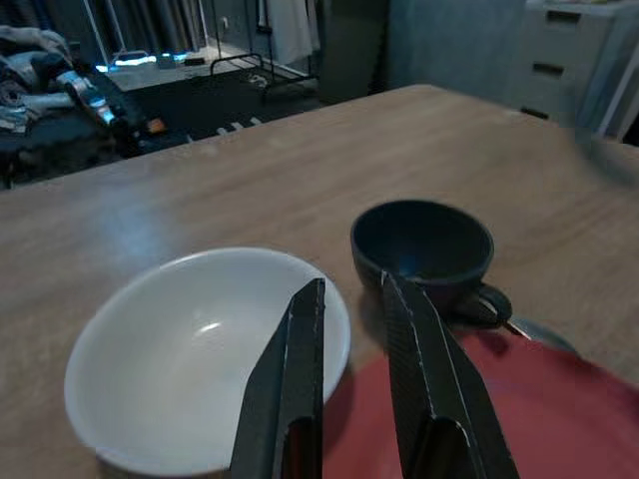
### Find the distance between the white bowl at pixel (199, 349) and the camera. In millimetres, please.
276 millimetres from the camera.

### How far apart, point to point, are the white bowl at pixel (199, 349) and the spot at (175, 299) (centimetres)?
Roughly 3.9 centimetres.

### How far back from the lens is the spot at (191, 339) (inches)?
Roughly 11.0 inches from the viewpoint.

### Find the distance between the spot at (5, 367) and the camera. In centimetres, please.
The spot at (5, 367) sits about 27.9 centimetres away.

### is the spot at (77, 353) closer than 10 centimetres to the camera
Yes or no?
no

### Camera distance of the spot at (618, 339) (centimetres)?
That's 28.8 centimetres.

